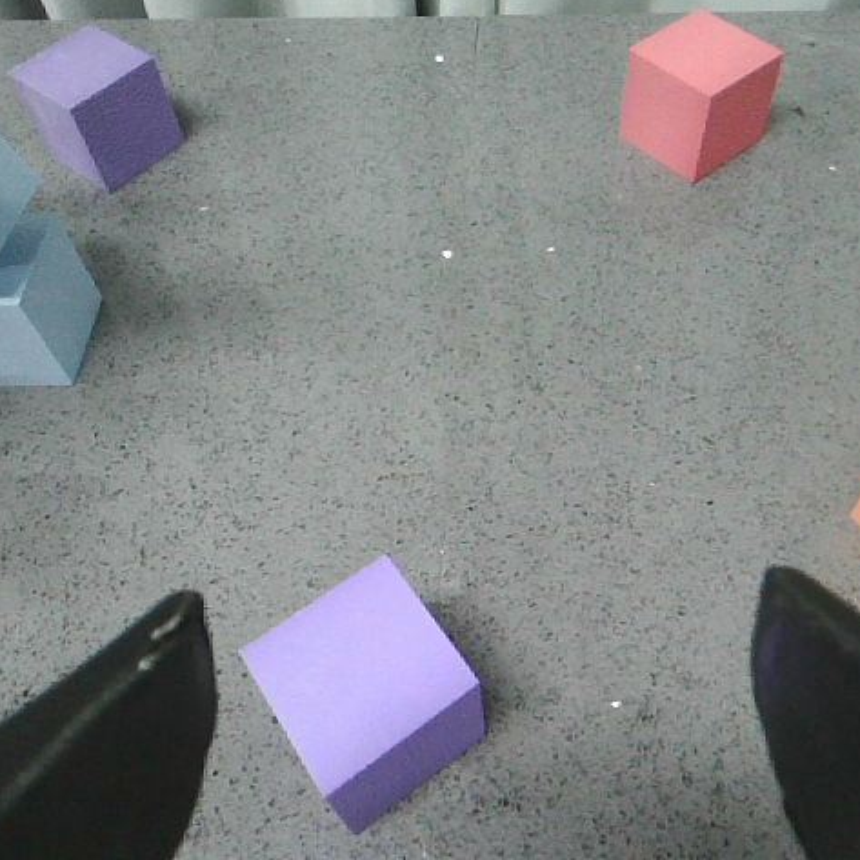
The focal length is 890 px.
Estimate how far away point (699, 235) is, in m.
0.503
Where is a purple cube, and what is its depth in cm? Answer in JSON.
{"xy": [373, 691], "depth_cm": 29.9}
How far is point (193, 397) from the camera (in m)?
0.449
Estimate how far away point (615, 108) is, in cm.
57.1
